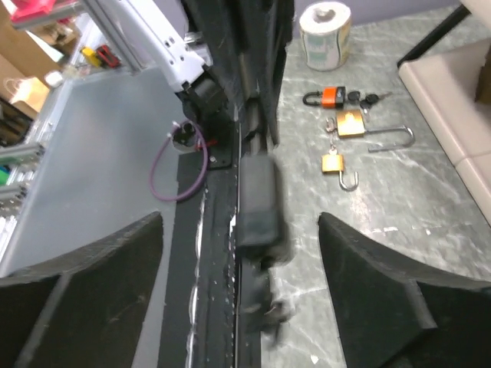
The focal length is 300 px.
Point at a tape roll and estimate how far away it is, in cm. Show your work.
Location: (326, 26)
Endpoints: (301, 36), (348, 36)
Span in the image = 348 − 301 = 47 px
True span ≈ 9.5 cm
Depth = focal length × true span ÷ span in the image = 300 × 9.5 ÷ 47 = 60.6 cm
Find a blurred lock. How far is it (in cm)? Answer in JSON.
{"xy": [258, 195], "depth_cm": 14.6}
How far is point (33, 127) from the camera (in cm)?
82.0
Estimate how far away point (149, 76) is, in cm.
80.0
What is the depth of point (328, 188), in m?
0.517
